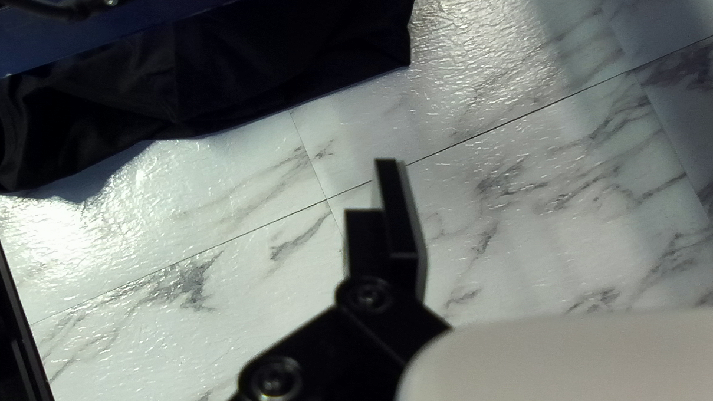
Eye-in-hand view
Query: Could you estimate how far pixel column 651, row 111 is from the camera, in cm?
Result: About 58 centimeters.
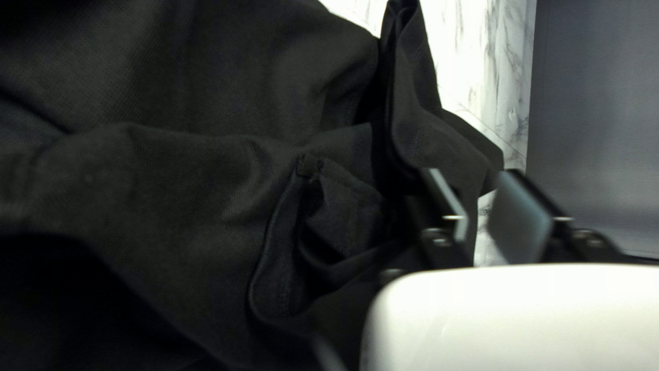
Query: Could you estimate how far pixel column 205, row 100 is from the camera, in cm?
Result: About 13 centimeters.
